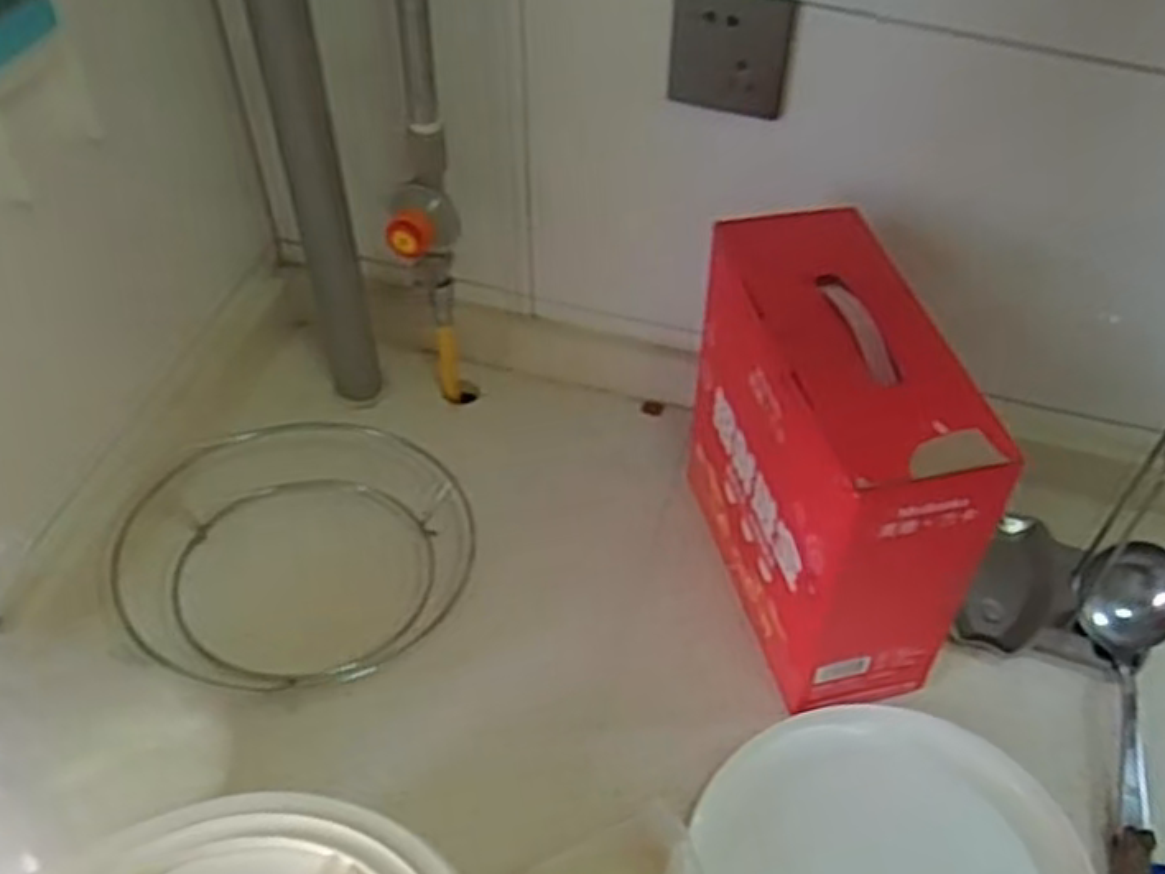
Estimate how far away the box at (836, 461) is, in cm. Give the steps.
Edge pixels: (724, 221), (923, 689)
True size ≈ 37.8 cm
Size in pixels = √((923 - 724)² + (689 - 221)²) = 509 px
Focal length ≈ 1060 px
Depth = focal length · true size / size in pixels = 1060 · 37.8 / 509 = 78.7 cm
